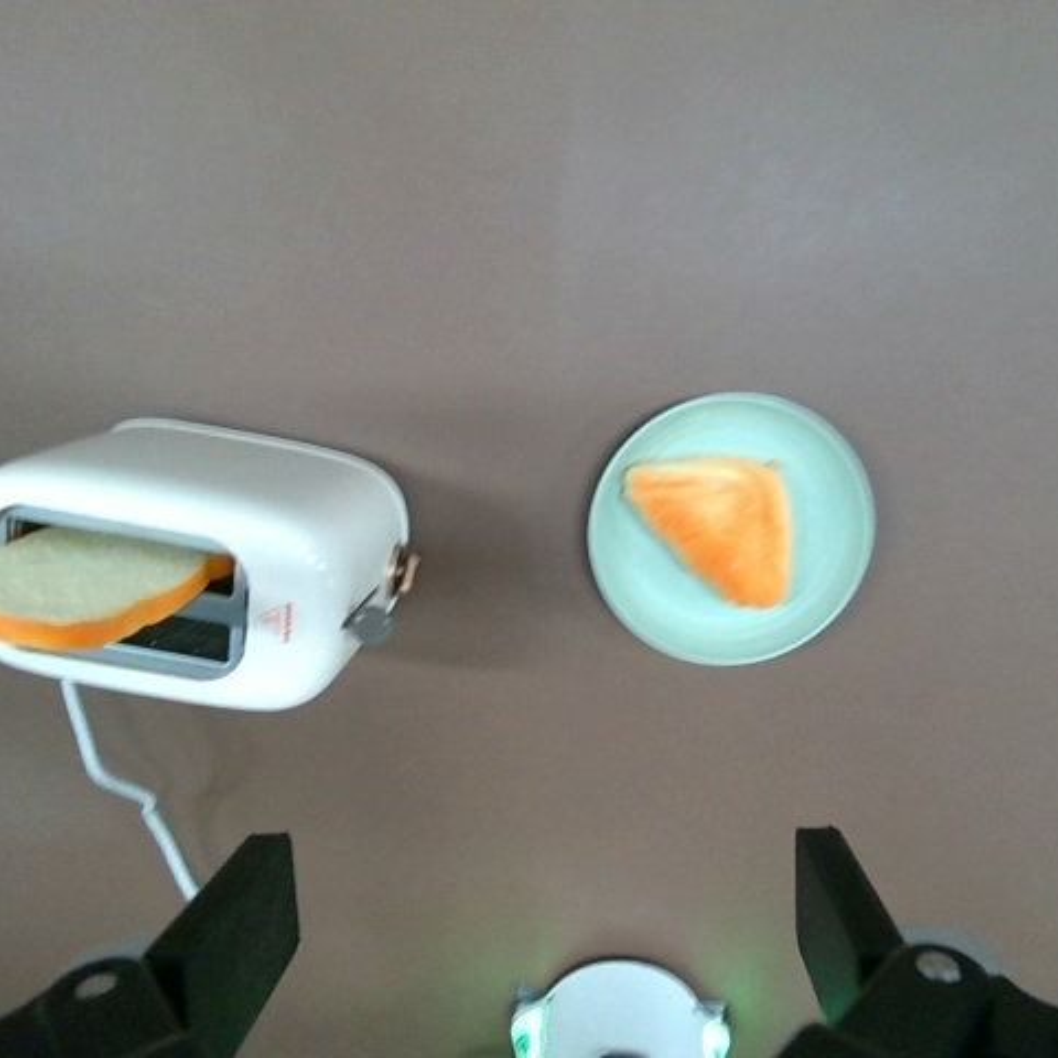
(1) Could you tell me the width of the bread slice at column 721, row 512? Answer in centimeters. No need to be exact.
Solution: Approximately 10 centimeters.
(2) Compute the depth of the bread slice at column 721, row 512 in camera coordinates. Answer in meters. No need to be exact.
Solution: Estimated at 0.58 meters.
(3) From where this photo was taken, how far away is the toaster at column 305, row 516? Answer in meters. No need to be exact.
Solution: 0.49 meters or so.
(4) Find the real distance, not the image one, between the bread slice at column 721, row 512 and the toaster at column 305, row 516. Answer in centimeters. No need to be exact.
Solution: Looks like 27 centimeters.
